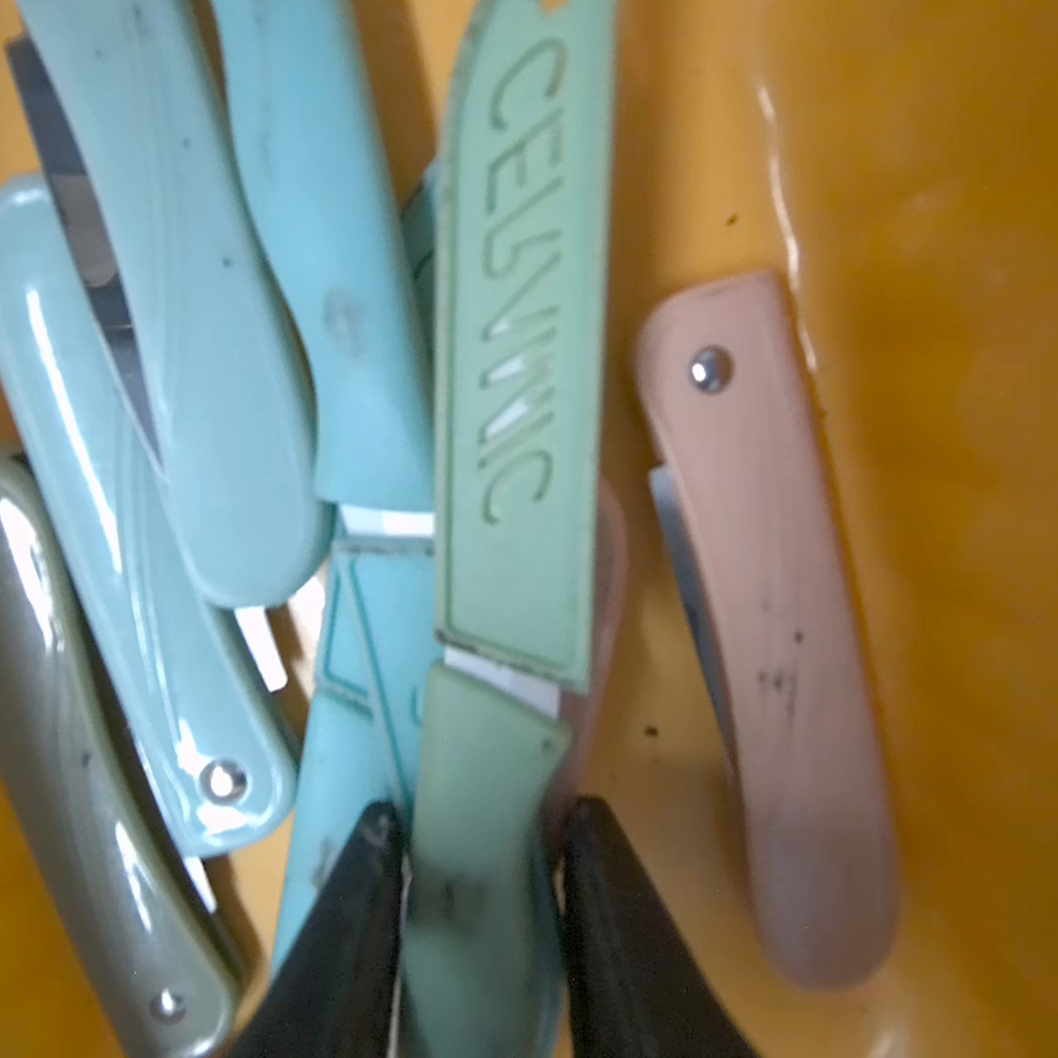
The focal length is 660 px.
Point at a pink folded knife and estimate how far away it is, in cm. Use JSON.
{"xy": [775, 615], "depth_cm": 9.2}
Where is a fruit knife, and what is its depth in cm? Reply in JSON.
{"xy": [516, 336], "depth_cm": 6.8}
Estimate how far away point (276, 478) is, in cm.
9.1
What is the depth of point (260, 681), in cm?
10.1
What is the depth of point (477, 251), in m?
0.07
